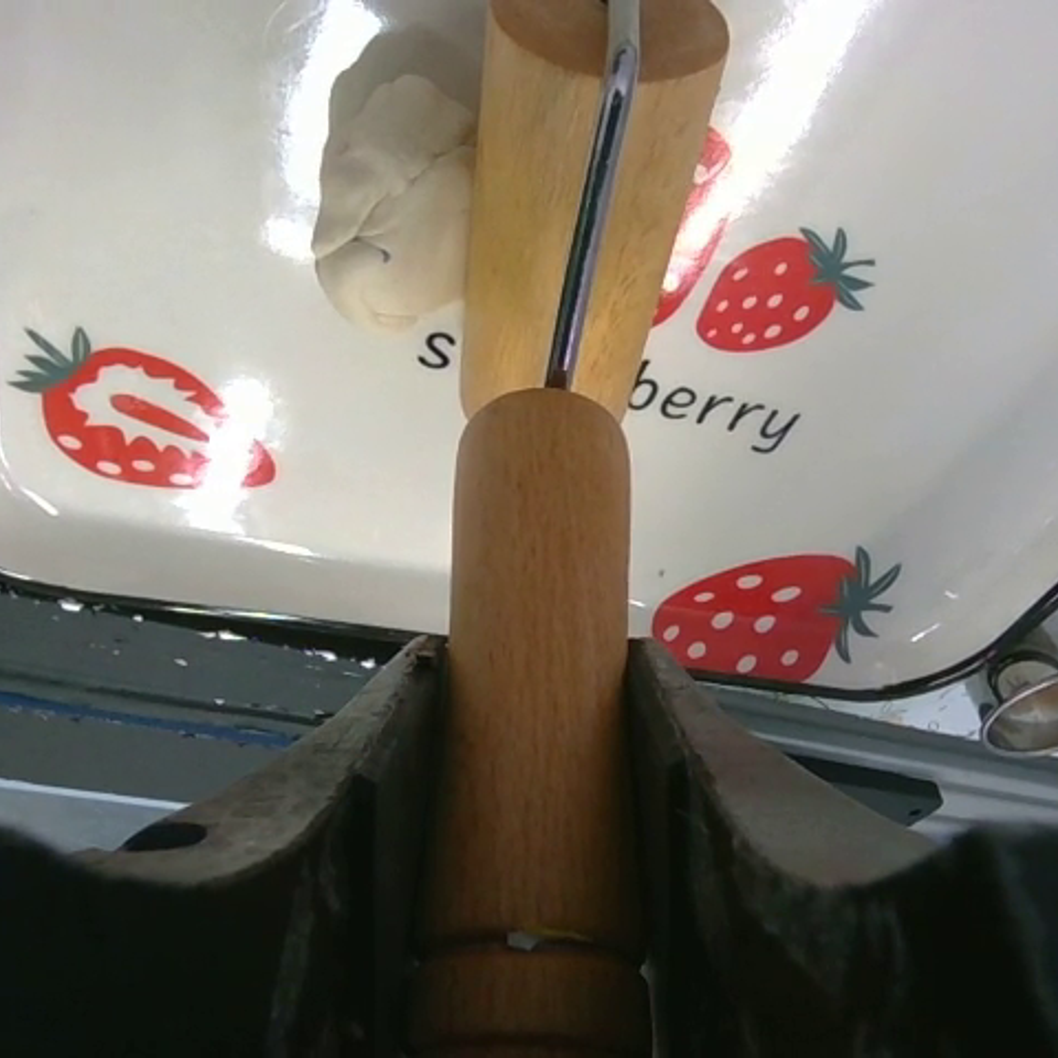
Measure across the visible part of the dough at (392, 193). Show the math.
True span ≈ 5.2 cm
Endpoints: (382, 331), (402, 79)
Span in the image = √((402 - 382)² + (331 - 79)²) = 253 px
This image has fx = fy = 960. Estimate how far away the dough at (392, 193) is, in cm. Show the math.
Depth = focal length × true span / span in the image = 960 × 5.2 / 253 = 19.7 cm
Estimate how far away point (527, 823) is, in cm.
11.5
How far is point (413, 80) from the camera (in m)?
0.19
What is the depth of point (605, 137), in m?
0.15
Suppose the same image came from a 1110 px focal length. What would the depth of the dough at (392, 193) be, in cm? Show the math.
Depth = focal length × true span / span in the image = 1110 × 5.2 / 253 = 22.8 cm
